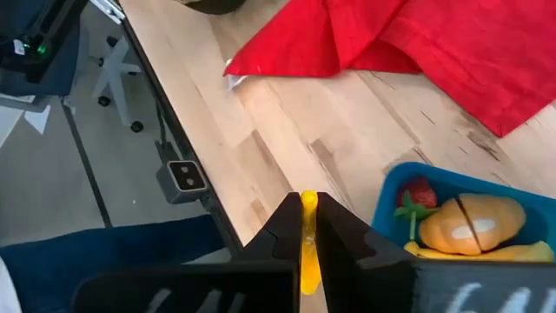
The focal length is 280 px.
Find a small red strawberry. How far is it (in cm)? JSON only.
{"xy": [423, 196], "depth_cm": 22.4}
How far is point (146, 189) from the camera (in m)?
1.725
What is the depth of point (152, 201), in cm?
169.3
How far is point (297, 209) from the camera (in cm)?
8.8
